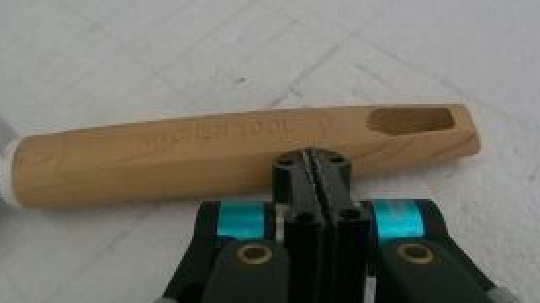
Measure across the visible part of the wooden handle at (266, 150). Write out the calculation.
Actual size: about 11.7 cm
Edge pixels: (11, 172), (475, 133)
Apparent size = sqrt((475 - 11)^2 + (172 - 133)^2) = 466 px
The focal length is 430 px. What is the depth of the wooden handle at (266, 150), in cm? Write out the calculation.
Depth = focal length * actual size / apparent size = 430 * 11.7 / 466 = 10.8 cm
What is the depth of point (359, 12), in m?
0.15
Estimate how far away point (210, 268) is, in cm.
7.4
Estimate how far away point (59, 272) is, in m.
0.11
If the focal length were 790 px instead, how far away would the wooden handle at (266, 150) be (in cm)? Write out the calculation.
Depth = focal length * actual size / apparent size = 790 * 11.7 / 466 = 19.8 cm
